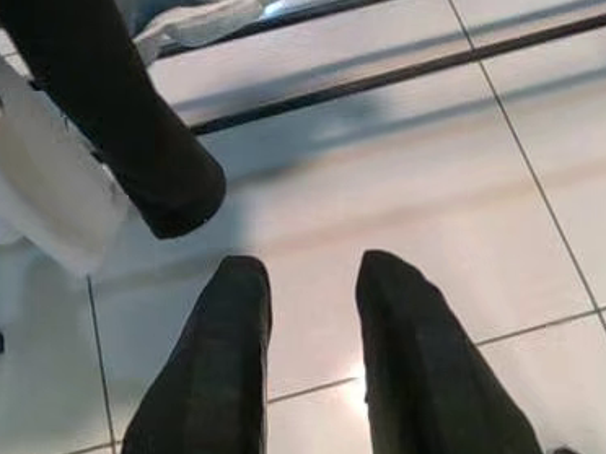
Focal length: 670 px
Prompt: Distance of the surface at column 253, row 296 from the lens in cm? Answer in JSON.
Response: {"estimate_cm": 8.6}

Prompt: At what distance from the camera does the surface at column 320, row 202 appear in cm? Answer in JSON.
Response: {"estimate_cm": 79.0}

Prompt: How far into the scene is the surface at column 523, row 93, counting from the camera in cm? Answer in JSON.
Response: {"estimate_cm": 84.1}

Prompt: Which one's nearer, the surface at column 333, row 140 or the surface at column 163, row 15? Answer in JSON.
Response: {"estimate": "surface at column 163, row 15"}

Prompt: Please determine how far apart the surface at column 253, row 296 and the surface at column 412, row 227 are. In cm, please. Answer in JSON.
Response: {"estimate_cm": 70.4}

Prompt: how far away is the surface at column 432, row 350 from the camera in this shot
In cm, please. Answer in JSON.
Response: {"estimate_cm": 7.5}

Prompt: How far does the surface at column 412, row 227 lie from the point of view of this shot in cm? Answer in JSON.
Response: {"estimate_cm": 77.7}

